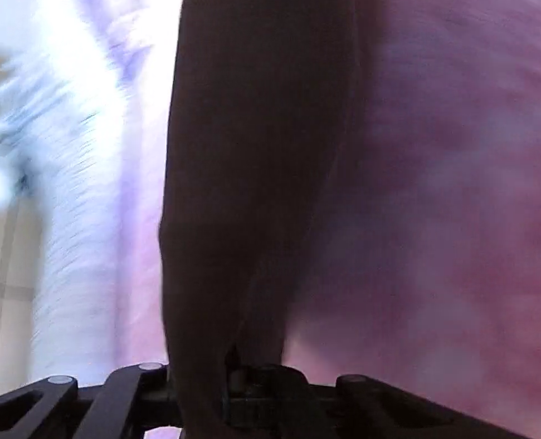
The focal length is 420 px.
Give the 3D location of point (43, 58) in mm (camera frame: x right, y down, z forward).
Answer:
(-582, -447, 930)

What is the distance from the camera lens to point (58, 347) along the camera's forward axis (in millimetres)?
623

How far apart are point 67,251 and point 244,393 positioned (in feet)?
2.37

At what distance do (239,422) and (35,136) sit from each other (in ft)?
4.30

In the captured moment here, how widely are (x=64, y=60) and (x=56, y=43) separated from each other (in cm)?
7.3

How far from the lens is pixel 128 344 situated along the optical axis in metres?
0.60

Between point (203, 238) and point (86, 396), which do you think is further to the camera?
point (203, 238)

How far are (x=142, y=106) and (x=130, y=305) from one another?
40.6 centimetres

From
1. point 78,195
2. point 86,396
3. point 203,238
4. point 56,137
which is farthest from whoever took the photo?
point 56,137

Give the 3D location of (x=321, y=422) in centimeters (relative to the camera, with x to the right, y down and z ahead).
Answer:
(1.1, 3.9, 7.5)

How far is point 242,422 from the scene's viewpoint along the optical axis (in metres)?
0.09

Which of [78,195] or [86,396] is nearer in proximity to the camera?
[86,396]

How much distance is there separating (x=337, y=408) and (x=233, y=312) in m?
0.04

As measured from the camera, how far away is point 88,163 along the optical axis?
0.77 meters

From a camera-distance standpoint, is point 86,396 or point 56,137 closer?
point 86,396

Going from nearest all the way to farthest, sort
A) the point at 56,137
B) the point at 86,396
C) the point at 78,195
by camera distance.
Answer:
the point at 86,396, the point at 78,195, the point at 56,137

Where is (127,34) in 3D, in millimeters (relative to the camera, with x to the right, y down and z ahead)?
(-314, -438, 860)

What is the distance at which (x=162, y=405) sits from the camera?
0.295 feet

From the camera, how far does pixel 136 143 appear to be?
0.79m

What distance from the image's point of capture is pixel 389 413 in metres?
0.08

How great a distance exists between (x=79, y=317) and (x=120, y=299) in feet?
0.26

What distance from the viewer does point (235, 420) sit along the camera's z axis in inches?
3.65

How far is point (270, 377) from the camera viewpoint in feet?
0.33
